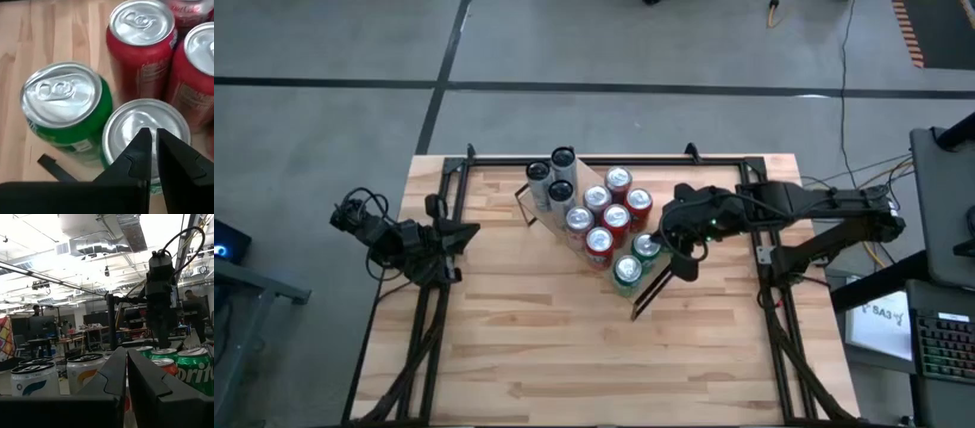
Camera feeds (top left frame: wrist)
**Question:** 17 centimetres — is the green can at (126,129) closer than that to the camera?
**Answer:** Yes

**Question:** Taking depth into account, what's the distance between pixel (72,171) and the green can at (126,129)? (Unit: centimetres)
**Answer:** 28.9 centimetres

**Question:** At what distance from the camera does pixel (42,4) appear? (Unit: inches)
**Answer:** 23.4 inches

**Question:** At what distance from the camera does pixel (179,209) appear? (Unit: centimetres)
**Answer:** 6.6 centimetres

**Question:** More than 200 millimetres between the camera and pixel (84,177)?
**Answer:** Yes

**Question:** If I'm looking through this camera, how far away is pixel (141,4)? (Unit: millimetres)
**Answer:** 178 millimetres

